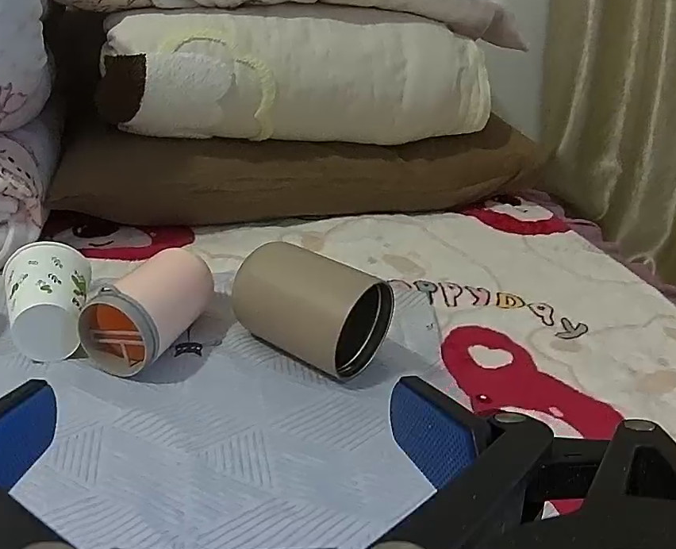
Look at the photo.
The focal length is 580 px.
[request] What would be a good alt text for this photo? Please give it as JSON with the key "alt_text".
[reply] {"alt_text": "A robot gripper facing three cup-like containers on a bed, with a pillow and folded blanket behind them"}
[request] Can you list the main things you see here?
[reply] Cups, pillow, folded blanket, bedding, curtain, gripper
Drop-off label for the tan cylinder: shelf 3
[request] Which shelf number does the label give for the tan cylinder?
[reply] Shelf 3
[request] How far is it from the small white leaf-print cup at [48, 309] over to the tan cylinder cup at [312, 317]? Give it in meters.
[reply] 0.184 m or so.
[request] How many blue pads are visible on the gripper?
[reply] There are two blue pads on the gripper.
